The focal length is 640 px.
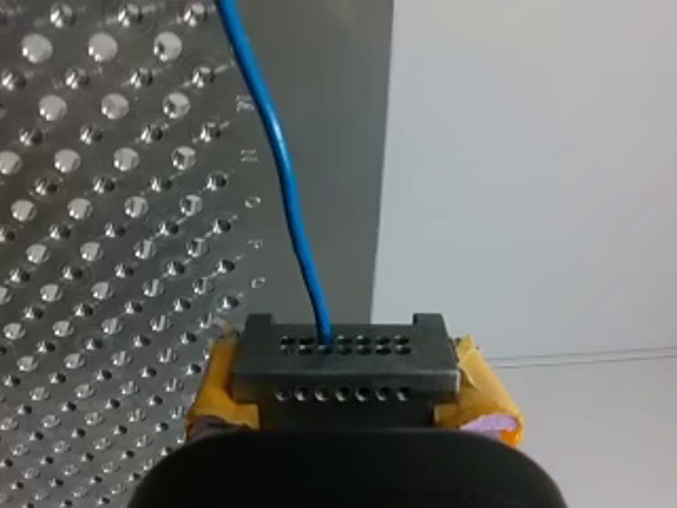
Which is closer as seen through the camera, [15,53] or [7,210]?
[15,53]

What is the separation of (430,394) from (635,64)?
1.531 ft

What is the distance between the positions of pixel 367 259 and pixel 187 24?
0.114 m

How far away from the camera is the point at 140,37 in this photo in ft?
0.662

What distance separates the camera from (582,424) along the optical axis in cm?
69.2

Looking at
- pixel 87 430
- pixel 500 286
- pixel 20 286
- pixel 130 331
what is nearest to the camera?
pixel 20 286

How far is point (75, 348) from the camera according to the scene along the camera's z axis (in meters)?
0.278

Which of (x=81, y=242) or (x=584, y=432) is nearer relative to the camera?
(x=81, y=242)

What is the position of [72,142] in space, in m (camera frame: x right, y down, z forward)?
(-0.091, -0.038, 0.220)

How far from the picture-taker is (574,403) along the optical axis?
2.326 feet

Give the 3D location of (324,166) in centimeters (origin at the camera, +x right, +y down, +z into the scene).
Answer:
(-0.5, -3.2, 23.6)

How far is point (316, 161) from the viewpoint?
0.235m

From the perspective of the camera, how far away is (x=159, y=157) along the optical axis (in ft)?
0.745

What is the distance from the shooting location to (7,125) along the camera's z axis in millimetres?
214

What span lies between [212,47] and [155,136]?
0.038m

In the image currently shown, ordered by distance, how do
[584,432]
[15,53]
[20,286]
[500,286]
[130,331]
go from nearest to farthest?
1. [15,53]
2. [20,286]
3. [130,331]
4. [500,286]
5. [584,432]

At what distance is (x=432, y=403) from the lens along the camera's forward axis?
11.5 centimetres

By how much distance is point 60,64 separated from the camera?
0.204 metres

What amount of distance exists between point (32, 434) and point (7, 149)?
15.7 cm

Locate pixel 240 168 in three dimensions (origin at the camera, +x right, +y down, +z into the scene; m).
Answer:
(-0.036, -0.031, 0.233)

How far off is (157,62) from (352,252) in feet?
0.341

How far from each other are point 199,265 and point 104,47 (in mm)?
91

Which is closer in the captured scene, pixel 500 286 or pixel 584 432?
pixel 500 286
